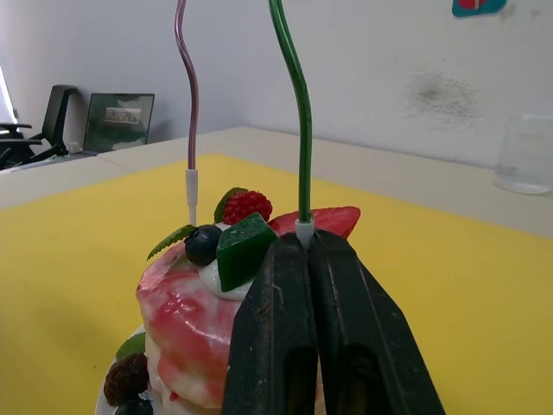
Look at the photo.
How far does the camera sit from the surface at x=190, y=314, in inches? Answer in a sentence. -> The distance from the camera to the surface at x=190, y=314 is 4.4 in.
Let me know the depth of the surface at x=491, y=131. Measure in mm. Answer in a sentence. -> The surface at x=491, y=131 lies at roughly 531 mm from the camera.
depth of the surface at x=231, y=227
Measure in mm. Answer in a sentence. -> The camera is separated from the surface at x=231, y=227 by 125 mm.
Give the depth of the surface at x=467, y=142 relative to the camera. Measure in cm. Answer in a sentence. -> The surface at x=467, y=142 sits 55.7 cm from the camera.
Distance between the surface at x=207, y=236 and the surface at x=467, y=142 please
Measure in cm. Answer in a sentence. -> distance from the surface at x=207, y=236 to the surface at x=467, y=142 is roughly 56.5 cm
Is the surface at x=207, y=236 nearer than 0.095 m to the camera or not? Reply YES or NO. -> NO.
